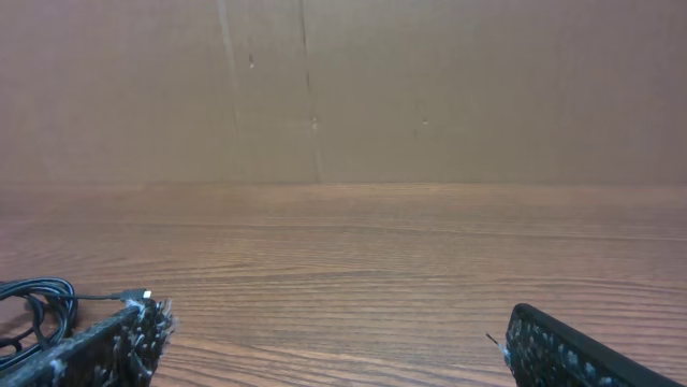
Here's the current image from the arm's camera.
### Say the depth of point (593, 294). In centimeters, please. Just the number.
34.6

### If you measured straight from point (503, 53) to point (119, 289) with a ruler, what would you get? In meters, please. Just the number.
0.609

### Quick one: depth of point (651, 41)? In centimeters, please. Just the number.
47.3

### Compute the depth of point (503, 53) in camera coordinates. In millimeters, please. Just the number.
513

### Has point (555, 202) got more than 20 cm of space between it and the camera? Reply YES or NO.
YES

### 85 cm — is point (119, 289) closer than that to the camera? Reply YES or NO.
YES

